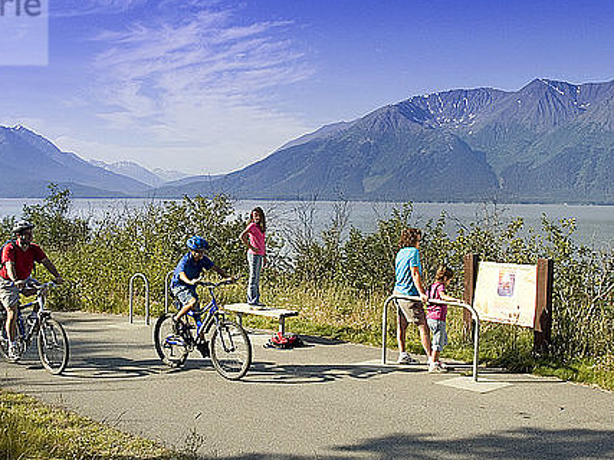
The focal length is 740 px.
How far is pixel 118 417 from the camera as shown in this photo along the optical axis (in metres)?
6.99

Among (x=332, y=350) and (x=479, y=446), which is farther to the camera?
(x=332, y=350)

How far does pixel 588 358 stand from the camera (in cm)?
927

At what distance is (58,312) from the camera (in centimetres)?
1587

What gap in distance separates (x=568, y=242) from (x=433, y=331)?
170 inches

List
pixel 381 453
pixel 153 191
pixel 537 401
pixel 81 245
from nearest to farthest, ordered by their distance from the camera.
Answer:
pixel 381 453, pixel 537 401, pixel 81 245, pixel 153 191

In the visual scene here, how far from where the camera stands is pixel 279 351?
10730 millimetres

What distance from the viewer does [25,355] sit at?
1027 centimetres

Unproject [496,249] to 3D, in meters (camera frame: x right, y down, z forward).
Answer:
(3.38, 0.35, 13.36)

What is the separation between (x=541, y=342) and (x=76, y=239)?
729 inches

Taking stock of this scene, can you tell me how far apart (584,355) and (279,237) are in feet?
35.8

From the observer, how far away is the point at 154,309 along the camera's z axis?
50.2ft

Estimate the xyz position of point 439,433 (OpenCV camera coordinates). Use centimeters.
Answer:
(118, 182, 662)

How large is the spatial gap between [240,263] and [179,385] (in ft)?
38.0

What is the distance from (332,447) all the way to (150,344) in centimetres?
588

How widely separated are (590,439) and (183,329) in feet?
16.3

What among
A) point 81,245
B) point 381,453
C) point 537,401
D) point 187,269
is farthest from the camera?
point 81,245

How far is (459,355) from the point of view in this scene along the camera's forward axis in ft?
33.5

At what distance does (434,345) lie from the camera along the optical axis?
9386 millimetres

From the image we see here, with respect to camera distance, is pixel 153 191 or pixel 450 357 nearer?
pixel 450 357

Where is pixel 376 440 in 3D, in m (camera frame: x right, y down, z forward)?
(0.60, 1.84, 6.41)

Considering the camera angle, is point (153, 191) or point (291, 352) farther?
point (153, 191)

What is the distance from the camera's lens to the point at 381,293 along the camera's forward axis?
671 inches
